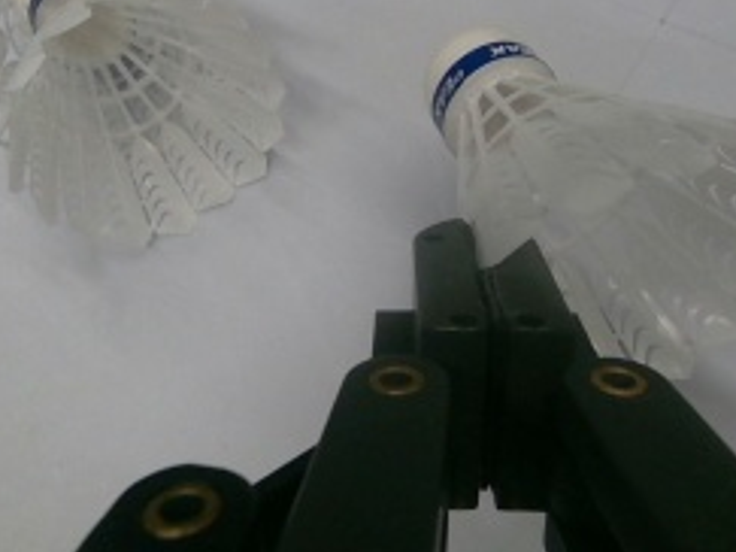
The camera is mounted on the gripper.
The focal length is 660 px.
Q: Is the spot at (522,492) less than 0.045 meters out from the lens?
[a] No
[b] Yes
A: [a] No
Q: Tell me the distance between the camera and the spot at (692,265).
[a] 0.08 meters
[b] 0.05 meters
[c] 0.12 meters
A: [c] 0.12 meters
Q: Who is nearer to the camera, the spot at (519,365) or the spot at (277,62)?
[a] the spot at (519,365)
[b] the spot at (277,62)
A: [a] the spot at (519,365)
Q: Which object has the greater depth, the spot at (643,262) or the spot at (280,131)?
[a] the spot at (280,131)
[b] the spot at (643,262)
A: [a] the spot at (280,131)
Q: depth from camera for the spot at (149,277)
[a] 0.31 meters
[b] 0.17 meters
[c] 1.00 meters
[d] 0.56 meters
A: [b] 0.17 meters
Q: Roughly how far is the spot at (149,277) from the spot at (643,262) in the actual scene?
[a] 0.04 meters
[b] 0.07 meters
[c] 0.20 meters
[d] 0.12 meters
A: [d] 0.12 meters
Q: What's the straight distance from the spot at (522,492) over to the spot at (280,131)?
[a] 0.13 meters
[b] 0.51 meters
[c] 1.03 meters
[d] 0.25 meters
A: [a] 0.13 meters
